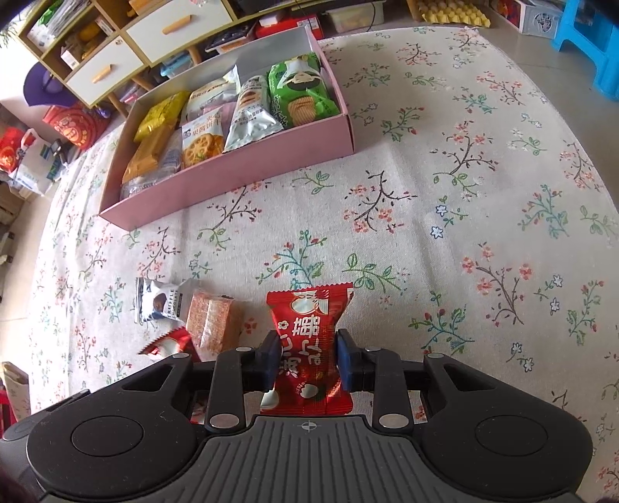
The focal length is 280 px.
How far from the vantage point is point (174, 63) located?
2.615ft

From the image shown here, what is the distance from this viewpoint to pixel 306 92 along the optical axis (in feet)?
0.643

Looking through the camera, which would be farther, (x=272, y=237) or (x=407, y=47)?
(x=407, y=47)

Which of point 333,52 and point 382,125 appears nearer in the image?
point 382,125

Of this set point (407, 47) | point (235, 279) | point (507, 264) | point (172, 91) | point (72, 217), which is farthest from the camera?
point (72, 217)

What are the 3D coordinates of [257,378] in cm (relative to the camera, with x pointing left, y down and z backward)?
(1.7, 3.6, -8.8)

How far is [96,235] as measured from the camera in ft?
0.900

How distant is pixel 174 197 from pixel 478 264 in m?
0.237

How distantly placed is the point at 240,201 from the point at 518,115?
10.25 inches

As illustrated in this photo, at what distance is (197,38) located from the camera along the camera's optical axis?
0.697 meters

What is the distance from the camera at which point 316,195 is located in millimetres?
207

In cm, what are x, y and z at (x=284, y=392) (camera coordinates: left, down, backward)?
(1.1, 5.5, -11.8)

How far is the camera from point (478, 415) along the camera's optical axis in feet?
0.173

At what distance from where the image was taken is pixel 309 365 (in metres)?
0.120

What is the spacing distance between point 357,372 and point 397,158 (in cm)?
16.8

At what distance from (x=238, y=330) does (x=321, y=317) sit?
85 millimetres

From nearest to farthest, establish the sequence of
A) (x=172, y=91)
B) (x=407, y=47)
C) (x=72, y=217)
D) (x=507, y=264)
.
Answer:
(x=507, y=264), (x=407, y=47), (x=172, y=91), (x=72, y=217)

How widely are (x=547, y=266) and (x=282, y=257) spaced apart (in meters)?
0.184

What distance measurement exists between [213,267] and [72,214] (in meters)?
0.309

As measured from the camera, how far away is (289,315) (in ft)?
0.416

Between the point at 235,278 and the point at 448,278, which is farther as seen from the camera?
the point at 235,278

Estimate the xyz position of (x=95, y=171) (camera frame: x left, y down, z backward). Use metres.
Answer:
(0.316, -0.141, -0.323)

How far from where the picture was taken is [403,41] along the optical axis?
0.815ft
